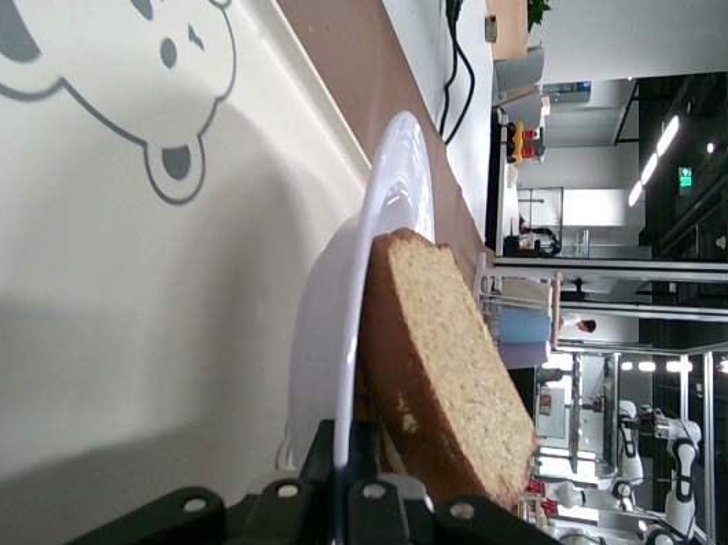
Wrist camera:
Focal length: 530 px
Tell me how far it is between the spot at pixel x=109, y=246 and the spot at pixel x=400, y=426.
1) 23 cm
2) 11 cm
2)
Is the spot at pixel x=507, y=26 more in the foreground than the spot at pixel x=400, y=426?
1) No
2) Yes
1)
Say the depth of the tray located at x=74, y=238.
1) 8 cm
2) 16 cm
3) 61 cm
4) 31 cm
2)
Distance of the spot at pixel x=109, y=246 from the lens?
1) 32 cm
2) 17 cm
2)
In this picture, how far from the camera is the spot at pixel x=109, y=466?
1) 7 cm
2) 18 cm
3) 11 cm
2)
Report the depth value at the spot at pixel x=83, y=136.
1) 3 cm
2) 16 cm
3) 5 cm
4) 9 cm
2)
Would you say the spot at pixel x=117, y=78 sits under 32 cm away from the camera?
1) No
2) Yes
2)
